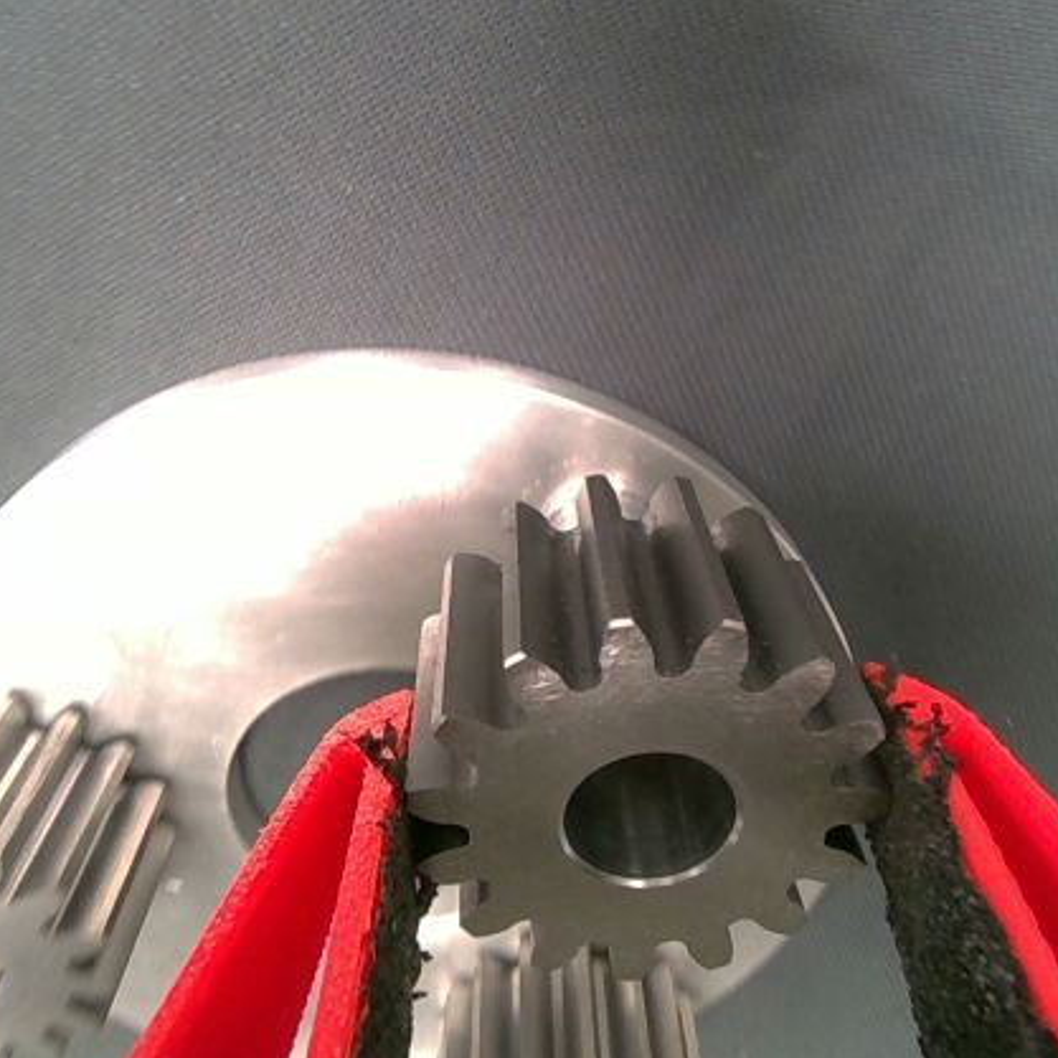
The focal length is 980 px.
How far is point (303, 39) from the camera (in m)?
0.107
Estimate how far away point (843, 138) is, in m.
0.113
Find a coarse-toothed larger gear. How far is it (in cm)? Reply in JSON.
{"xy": [645, 731], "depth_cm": 7.8}
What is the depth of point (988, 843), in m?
0.070
